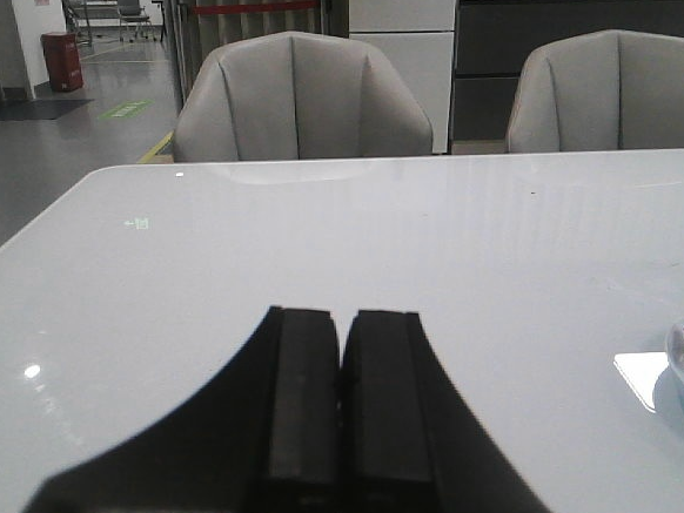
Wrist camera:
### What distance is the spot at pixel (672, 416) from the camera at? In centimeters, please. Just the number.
37

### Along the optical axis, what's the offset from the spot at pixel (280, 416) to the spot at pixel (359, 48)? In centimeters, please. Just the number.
109

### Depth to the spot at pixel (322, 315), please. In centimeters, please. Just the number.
11

